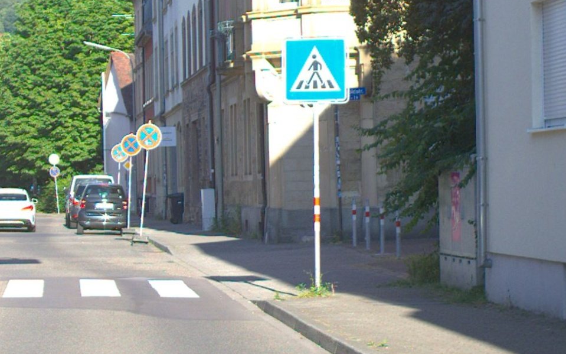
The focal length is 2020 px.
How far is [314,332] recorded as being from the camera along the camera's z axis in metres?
20.2

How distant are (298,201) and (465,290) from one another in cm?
1898

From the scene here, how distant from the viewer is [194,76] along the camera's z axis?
72966 mm

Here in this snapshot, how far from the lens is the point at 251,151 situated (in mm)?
52862

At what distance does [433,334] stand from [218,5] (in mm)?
44112

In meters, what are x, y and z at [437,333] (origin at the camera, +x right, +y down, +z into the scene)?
(1.40, 1.42, 18.56)

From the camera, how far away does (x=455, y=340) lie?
17.8 metres

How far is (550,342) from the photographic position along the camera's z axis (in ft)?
57.3

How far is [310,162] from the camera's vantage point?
43297 mm

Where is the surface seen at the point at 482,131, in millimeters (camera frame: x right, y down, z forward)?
(2492, -565, 25500)

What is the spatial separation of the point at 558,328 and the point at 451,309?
10.0ft

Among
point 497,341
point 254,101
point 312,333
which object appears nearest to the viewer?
point 497,341

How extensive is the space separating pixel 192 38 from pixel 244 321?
2032 inches

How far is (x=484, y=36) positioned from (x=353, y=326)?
5969mm

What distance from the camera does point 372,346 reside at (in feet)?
56.8

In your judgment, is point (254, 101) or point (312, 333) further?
point (254, 101)

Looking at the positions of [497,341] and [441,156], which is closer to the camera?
[497,341]

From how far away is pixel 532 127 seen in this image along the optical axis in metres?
21.0

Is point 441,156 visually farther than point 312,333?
Yes

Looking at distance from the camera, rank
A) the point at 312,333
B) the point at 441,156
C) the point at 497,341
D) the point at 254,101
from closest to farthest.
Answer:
the point at 497,341, the point at 312,333, the point at 441,156, the point at 254,101

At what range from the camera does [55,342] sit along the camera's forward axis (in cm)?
1900

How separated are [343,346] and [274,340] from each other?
4.20 feet

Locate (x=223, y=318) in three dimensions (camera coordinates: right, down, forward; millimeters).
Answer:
(-648, 1543, 22208)
